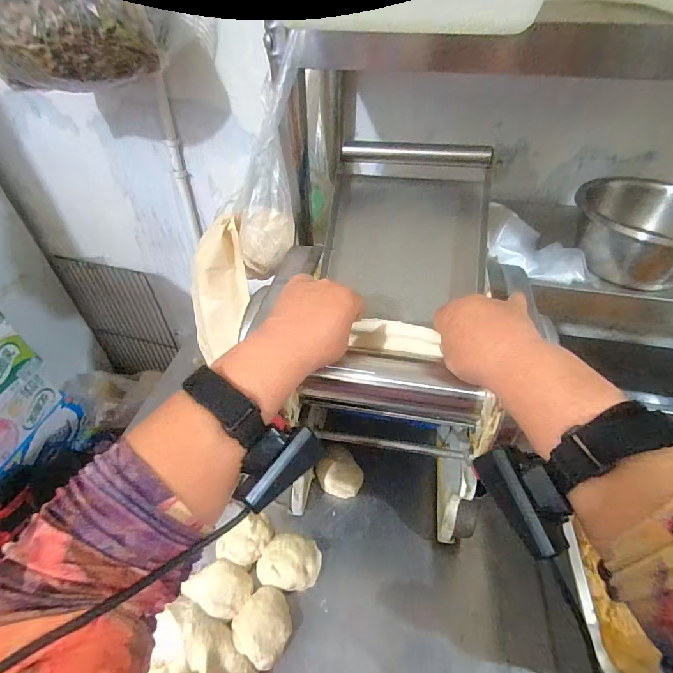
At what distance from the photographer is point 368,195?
51.2 cm

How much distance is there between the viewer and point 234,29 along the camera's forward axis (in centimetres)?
63.4

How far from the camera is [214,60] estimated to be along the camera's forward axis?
678 millimetres

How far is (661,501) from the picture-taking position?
191 mm

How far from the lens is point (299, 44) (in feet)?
1.249

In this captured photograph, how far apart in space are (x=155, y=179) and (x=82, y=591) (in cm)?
85.8

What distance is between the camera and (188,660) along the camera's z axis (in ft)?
1.453

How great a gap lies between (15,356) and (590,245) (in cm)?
103.6

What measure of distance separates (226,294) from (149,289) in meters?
0.615

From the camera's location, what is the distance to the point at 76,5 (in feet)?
1.658

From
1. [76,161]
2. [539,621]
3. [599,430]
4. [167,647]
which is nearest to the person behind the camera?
[599,430]

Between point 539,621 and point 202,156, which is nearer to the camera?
point 539,621

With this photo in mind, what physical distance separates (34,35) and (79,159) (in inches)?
16.54

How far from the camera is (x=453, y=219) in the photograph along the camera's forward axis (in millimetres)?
484

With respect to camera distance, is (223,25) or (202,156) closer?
(223,25)

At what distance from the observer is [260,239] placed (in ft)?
1.480

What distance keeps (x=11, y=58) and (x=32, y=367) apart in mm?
568

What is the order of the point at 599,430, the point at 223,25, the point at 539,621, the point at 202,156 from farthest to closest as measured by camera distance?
the point at 202,156 → the point at 223,25 → the point at 539,621 → the point at 599,430

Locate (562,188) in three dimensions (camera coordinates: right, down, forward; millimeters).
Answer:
(412, -270, 700)

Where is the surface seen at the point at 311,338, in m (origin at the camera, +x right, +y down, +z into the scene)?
(-0.021, 0.002, 0.315)

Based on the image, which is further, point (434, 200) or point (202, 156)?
point (202, 156)

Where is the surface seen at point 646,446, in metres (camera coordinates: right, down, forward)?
(0.167, 0.059, 0.207)

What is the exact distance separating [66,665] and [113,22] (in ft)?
2.320
